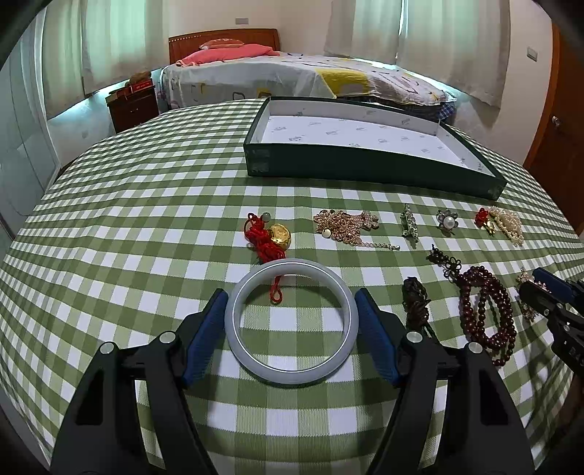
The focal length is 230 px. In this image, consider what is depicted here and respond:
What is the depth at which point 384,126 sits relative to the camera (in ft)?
1.11

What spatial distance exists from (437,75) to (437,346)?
187.5 centimetres

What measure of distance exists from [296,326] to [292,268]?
0.03 m

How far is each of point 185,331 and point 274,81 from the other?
0.74m

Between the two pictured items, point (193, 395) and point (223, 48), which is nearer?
point (193, 395)

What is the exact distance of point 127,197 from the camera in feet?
0.63

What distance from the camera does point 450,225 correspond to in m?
0.16

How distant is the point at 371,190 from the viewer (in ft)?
0.66

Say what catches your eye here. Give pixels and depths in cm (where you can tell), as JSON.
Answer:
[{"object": "green-and-white checked tablecloth", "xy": [146, 227], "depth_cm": 16.3}, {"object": "shallow dark green tray", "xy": [365, 172], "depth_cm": 20.3}, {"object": "pale jade bangle", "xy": [292, 376]}]

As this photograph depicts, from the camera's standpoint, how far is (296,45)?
76.39 inches

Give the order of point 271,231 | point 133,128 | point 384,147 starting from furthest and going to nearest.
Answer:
point 133,128 → point 384,147 → point 271,231

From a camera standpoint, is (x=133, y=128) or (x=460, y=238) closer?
(x=460, y=238)

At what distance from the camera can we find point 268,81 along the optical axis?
60.6 cm

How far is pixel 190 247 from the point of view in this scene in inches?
5.93

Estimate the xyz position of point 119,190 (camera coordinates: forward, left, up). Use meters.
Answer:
(0.201, 0.201, 0.052)

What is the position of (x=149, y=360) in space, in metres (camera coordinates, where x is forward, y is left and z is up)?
(0.054, 0.047, -0.040)

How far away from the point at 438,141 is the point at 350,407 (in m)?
0.43

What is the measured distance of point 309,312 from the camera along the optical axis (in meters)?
0.12
